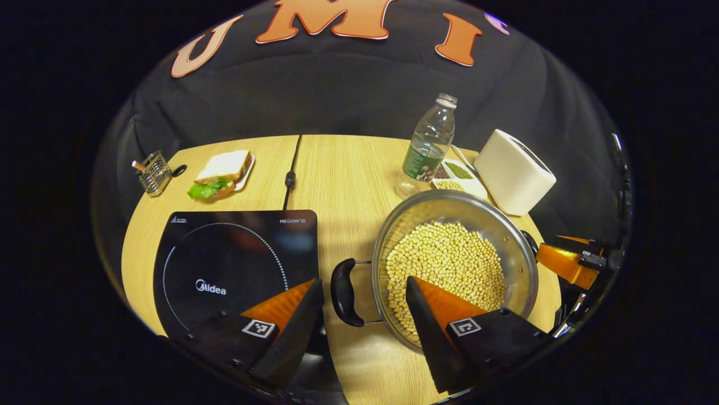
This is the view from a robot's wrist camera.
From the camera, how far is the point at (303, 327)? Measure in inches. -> 3.4 inches
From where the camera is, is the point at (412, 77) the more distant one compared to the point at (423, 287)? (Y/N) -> Y
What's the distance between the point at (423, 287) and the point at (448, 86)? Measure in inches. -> 23.1 inches
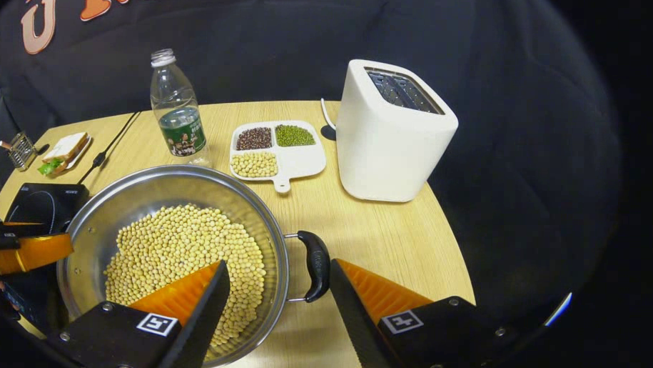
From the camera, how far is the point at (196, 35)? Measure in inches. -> 13.8 inches
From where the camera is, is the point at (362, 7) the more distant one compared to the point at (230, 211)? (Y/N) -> Y
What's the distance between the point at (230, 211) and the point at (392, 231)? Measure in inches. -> 8.3 inches
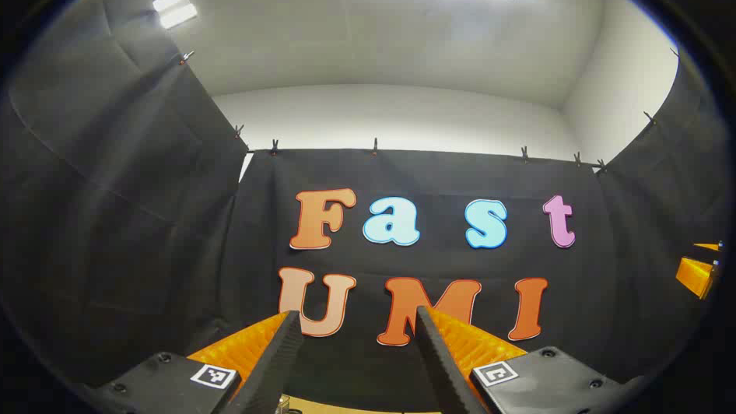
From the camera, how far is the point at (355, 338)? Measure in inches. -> 31.8 inches
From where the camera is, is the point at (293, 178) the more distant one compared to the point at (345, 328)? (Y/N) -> Y
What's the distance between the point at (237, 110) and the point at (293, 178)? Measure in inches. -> 83.5 inches
